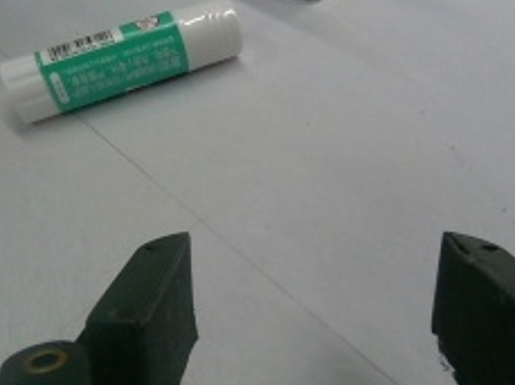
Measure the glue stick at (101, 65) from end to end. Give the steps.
Actual span ≈ 9.7 cm
Opposite edges: (6, 96), (238, 23)
Span in pixels = sqrt((238 - 6)^2 + (96 - 23)^2) = 243 px
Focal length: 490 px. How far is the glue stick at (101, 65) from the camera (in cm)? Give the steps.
Distance from the camera = focal length * actual span / span in pixels = 490 * 9.7 / 243 = 19.6 cm
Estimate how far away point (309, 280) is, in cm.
15.6
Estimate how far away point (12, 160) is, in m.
0.194
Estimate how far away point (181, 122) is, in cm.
20.0
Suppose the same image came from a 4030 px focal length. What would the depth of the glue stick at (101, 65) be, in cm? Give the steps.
Distance from the camera = focal length * actual span / span in pixels = 4030 * 9.7 / 243 = 160.9 cm
